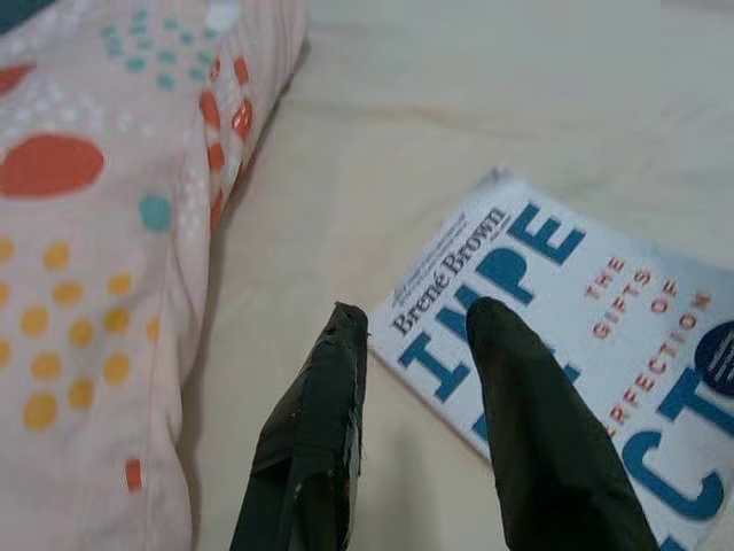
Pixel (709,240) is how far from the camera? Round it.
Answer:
It's roughly 29 cm from the lens.
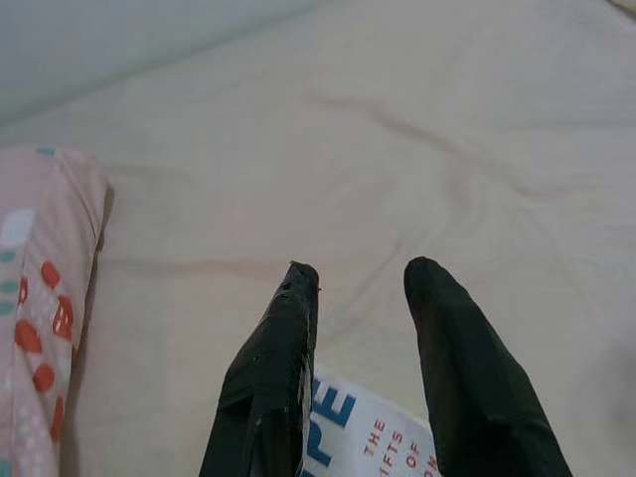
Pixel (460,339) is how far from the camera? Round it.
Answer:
It's roughly 7 cm from the lens.
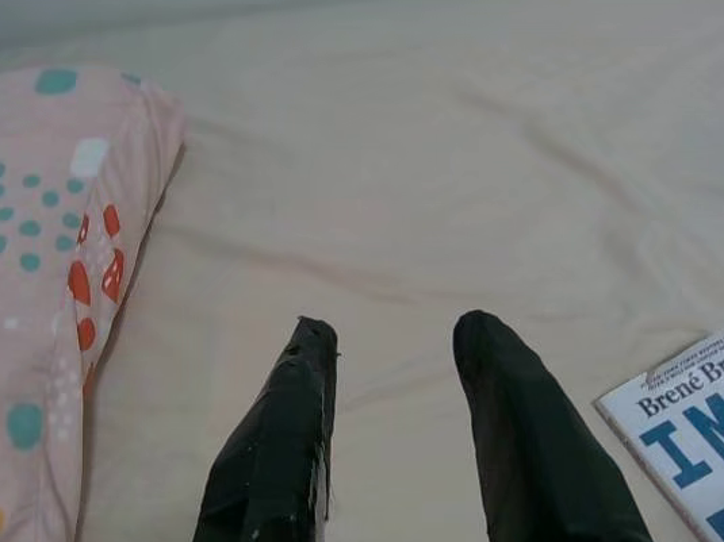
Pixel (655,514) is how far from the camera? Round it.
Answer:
It's roughly 35 cm from the lens.
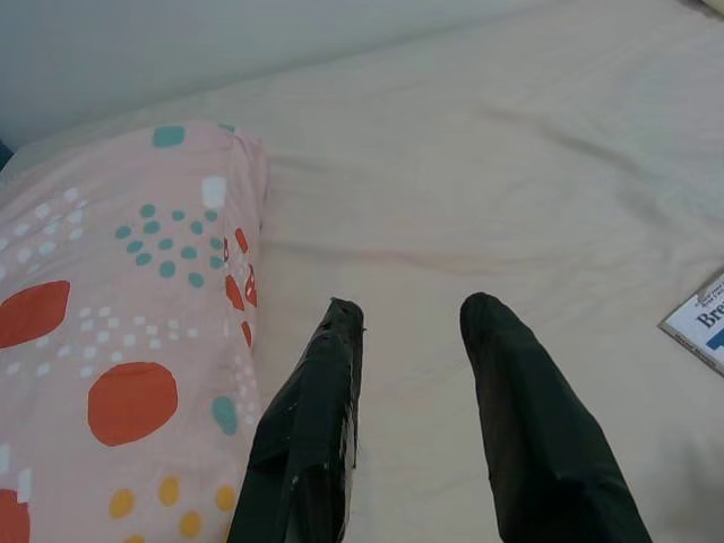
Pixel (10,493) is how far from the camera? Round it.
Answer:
It's roughly 25 cm from the lens.
